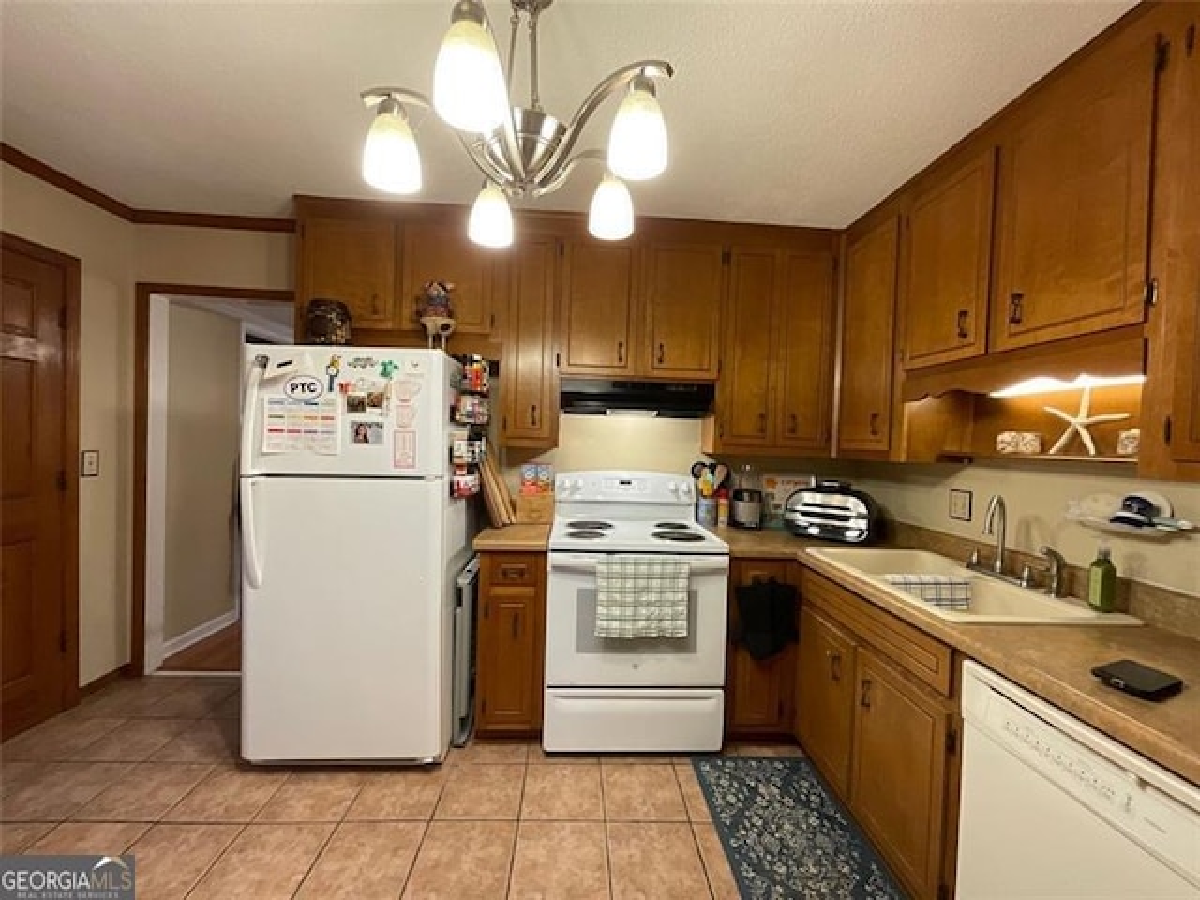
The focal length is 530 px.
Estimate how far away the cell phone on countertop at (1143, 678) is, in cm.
105.6
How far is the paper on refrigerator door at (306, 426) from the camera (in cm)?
199.2
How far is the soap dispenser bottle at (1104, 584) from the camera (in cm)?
152.0
